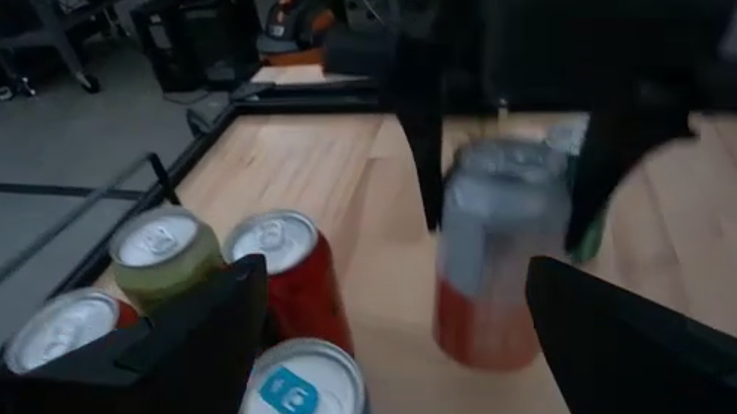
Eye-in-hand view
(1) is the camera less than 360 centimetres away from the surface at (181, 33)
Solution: Yes
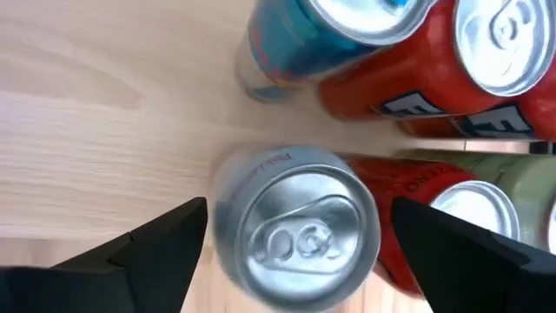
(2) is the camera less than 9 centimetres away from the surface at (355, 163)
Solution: No
